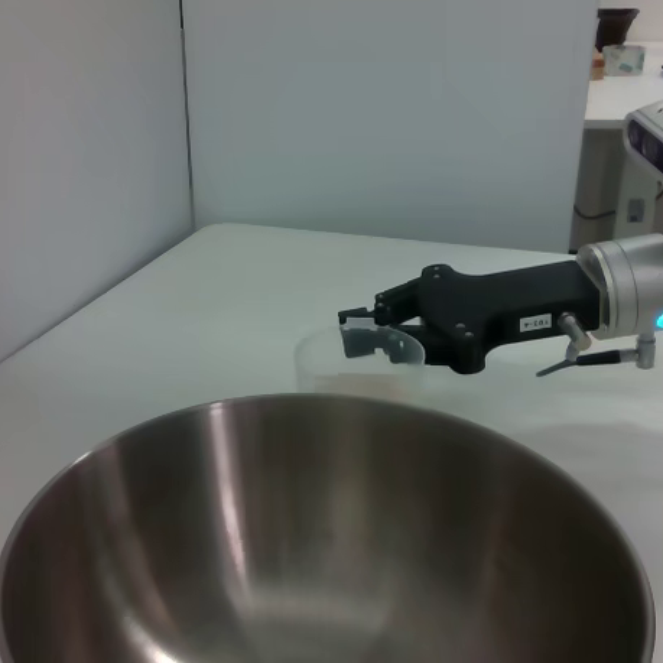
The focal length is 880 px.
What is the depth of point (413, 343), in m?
0.487
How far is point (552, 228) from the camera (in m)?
0.874
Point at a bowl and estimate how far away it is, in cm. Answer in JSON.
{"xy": [272, 529], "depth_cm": 41.5}
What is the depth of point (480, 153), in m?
0.859
